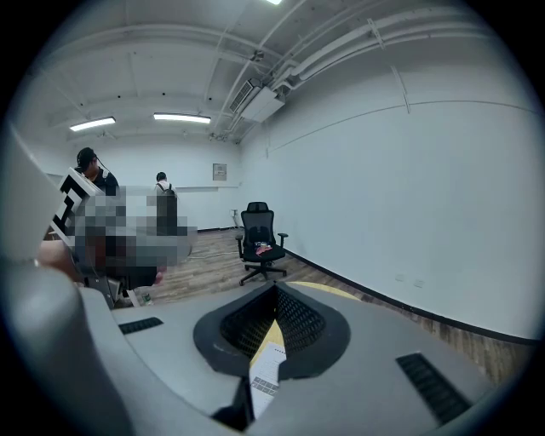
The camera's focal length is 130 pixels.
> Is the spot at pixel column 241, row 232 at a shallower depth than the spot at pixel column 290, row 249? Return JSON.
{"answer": false}
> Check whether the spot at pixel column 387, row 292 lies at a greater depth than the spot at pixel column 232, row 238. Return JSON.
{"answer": false}
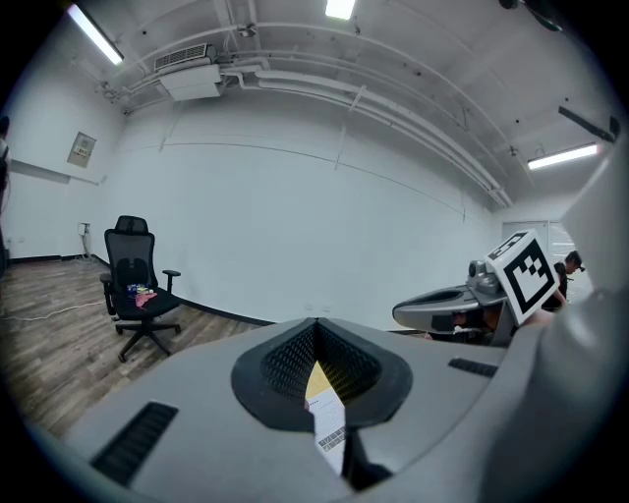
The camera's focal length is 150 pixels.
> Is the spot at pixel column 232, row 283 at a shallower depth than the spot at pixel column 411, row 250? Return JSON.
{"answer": true}
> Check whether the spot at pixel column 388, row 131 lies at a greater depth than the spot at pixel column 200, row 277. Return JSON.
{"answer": true}
